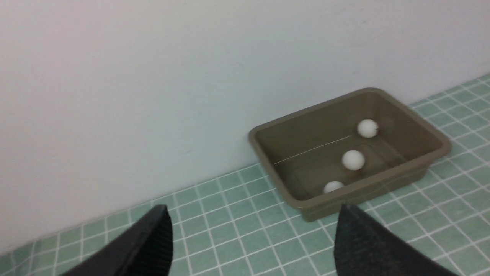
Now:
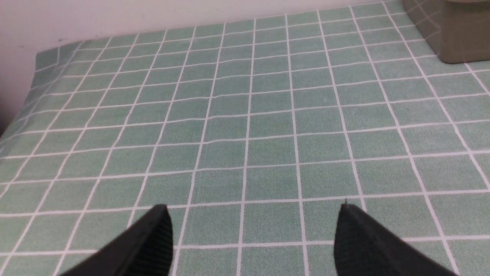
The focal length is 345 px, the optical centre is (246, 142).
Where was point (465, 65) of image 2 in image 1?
[318, 221]
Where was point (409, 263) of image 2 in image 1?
on the gripper
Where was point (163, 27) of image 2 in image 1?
[100, 216]
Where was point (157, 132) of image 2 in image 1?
out of view
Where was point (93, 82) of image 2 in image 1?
out of view
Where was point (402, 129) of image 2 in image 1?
out of view
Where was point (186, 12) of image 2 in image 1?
[118, 201]
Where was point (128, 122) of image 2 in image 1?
out of view
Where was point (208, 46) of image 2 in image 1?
hidden
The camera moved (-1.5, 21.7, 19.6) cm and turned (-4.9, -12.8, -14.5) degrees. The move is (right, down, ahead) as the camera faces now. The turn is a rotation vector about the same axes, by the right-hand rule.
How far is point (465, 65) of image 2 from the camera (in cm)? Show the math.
Same point in image 1: (318, 221)
Lens distortion: small
Without the rotation = (318, 221) rotated by (4.9, 12.8, 14.5) degrees = (381, 221)
Parallax in y = 221 - 65 = 156 px
Pixels from centre = 221 - 142 = 79 px
Depth = (focal length * move down - pixels from centre * move ahead) / parallax = (345 * 21.7 - 79 * 19.6) / 156 = (7486.5 - 1548.4) / 156 = 5938.1 / 156 = 38.1 cm
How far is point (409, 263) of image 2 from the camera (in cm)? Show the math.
Same point in image 1: it moves with the camera, so can't triangulate
Depth ~ 7.9 cm
